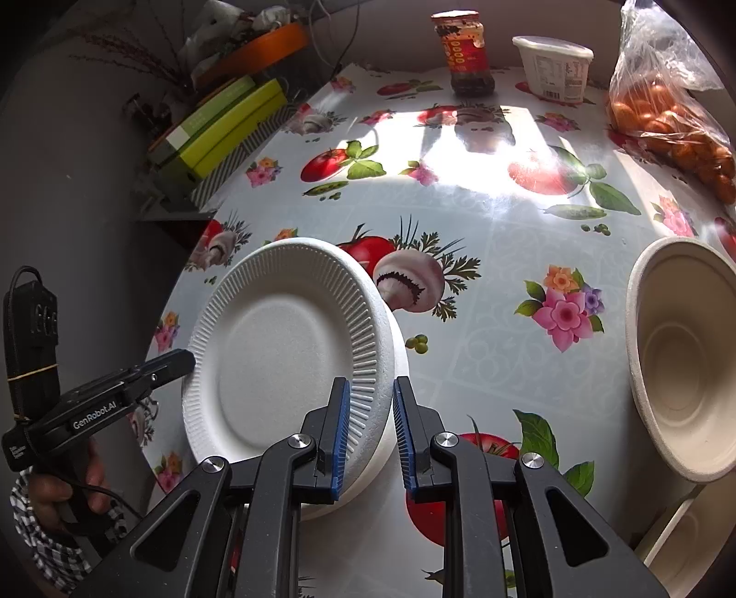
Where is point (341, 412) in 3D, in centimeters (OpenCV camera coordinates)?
(-0.9, 3.6, 9.6)

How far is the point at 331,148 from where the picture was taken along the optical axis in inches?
12.98

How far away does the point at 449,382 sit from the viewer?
151 mm

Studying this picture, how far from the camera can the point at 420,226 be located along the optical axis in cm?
21.0

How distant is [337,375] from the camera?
142 millimetres

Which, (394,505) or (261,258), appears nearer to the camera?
(394,505)

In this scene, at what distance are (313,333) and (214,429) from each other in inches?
3.74

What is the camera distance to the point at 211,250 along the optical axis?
1.039 ft

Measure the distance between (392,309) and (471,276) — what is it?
0.188 feet

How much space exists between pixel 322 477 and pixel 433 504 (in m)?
0.093

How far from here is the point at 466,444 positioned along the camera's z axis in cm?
7.3

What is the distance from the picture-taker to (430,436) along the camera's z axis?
0.263ft

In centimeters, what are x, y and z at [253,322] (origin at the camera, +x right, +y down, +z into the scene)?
(-7.6, 0.7, 17.7)

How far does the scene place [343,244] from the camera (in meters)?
0.232

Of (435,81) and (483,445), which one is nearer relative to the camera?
(483,445)

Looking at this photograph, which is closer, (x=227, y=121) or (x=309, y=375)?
(x=309, y=375)

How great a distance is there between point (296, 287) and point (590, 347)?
0.598 feet
